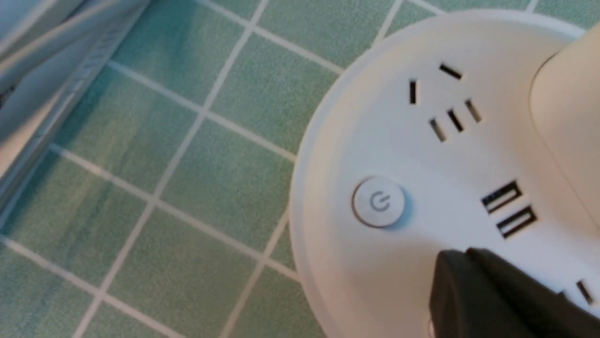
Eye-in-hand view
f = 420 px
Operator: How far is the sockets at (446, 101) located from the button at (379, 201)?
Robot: 1.5 inches.
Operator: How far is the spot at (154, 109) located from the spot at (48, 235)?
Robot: 2.4 inches.
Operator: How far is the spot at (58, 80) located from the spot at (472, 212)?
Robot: 6.0 inches.
